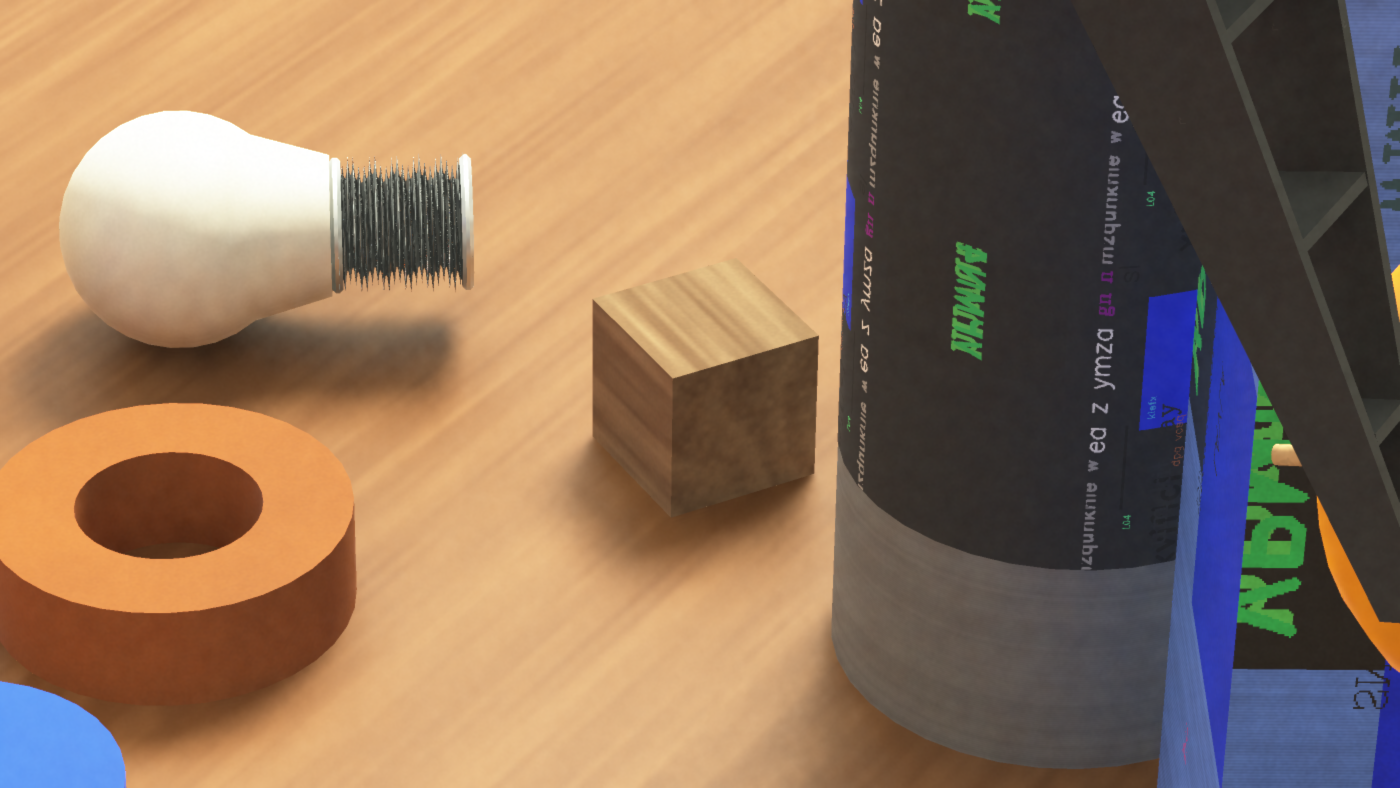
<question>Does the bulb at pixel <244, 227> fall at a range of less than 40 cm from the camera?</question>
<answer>No</answer>
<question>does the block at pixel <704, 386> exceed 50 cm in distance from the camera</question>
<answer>Yes</answer>
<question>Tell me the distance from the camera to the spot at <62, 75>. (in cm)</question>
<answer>99.7 cm</answer>
